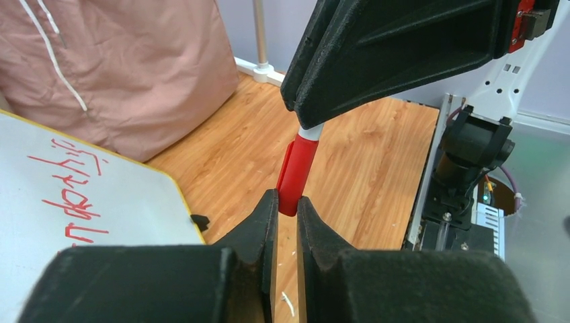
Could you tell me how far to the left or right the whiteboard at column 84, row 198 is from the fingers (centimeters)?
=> 22.0 left
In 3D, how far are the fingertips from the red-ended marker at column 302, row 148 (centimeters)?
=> 3.3
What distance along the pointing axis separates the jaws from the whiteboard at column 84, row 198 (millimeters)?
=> 83
